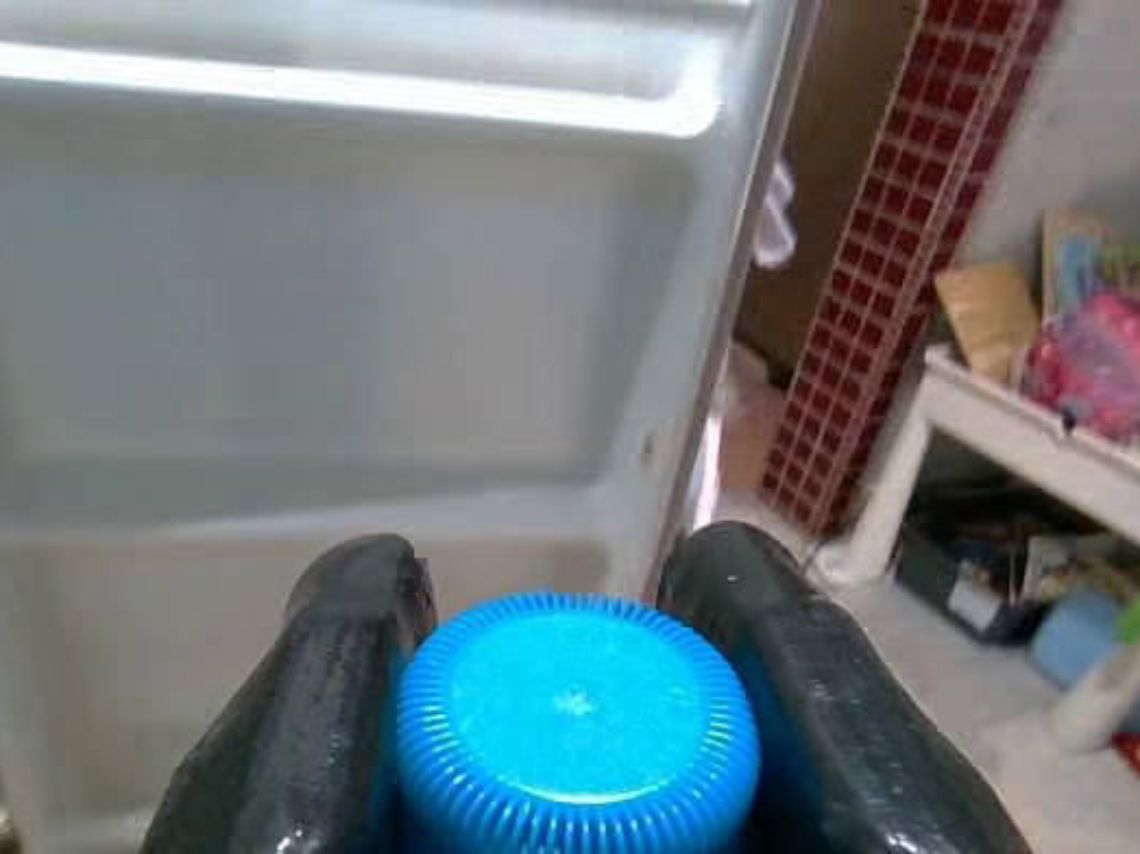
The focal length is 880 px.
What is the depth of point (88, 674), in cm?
57.1
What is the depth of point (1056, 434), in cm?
120.3
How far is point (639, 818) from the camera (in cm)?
6.3
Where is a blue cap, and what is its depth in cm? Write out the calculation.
Position in the image: (578, 746)
Endpoints: (402, 784), (755, 784)
Size in pixels = 755 - 402 = 353 px
Actual size ≈ 2.7 cm
Depth = focal length * actual size / size in pixels = 880 * 2.7 / 353 = 6.7 cm
